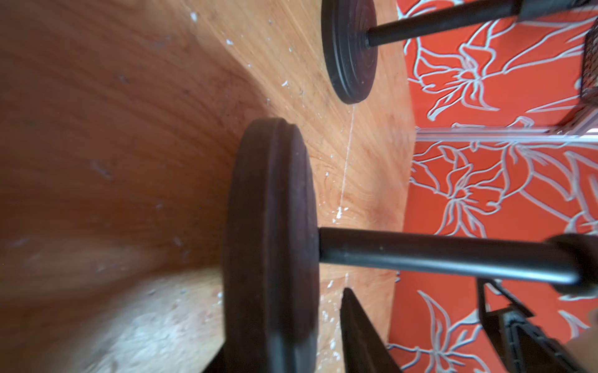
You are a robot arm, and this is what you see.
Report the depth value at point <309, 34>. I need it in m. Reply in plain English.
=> From where the picture was taken, point <309, 34> is about 0.164 meters away.
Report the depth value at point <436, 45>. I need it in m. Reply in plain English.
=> From where the picture was taken, point <436, 45> is about 0.463 meters away.
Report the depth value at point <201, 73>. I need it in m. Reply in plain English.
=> From where the picture was taken, point <201, 73> is about 0.098 meters away.
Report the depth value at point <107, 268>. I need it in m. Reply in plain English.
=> From where the picture was taken, point <107, 268> is about 0.076 meters away.
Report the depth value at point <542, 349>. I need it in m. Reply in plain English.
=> From where the picture was taken, point <542, 349> is about 0.223 meters away.
